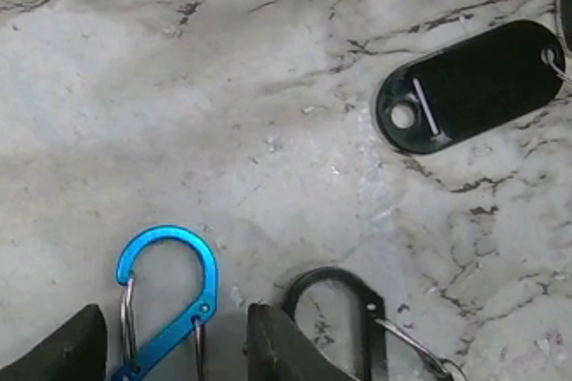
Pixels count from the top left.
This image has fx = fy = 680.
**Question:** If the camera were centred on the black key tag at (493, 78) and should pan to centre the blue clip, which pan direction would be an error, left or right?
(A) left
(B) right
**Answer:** B

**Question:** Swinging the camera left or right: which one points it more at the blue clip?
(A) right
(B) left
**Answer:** B

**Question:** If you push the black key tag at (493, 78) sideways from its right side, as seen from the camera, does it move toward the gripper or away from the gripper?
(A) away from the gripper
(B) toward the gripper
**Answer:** B

